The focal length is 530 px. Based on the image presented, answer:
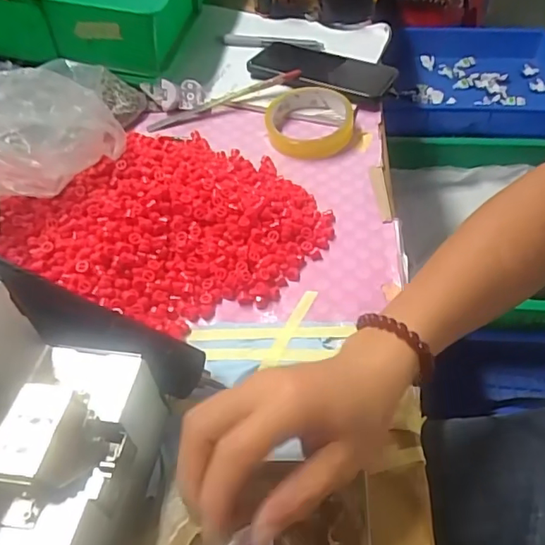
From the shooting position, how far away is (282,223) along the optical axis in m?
0.457

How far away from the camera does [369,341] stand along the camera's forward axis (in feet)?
1.005

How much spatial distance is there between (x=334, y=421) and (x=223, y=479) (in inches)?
2.22

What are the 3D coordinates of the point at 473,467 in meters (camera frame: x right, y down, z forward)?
(0.149, 0.144, 0.383)

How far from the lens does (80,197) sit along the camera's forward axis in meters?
0.484

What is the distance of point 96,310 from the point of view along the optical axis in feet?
1.107

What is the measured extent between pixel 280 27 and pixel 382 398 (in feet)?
2.046

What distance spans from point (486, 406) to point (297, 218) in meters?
0.489

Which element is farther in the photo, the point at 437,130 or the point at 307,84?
the point at 437,130

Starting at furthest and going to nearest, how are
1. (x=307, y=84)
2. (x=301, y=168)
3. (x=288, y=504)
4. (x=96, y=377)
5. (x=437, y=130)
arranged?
(x=437, y=130) > (x=307, y=84) > (x=301, y=168) > (x=96, y=377) > (x=288, y=504)

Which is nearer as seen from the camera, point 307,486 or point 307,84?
point 307,486

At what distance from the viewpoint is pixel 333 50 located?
0.666 m

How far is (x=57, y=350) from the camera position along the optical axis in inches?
12.35

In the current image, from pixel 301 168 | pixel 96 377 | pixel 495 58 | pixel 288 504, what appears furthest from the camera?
pixel 495 58

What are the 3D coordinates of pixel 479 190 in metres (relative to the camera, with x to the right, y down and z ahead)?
(0.382, -0.153, 0.946)

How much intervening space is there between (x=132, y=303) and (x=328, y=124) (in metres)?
0.295

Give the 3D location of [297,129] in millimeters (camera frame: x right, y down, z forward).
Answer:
(28, -155, 574)

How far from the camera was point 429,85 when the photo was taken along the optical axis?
129.0cm

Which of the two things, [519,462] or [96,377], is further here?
[519,462]

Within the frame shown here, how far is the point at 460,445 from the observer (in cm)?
40.1

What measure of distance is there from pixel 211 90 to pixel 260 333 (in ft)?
1.151

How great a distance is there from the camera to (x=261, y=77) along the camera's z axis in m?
0.640
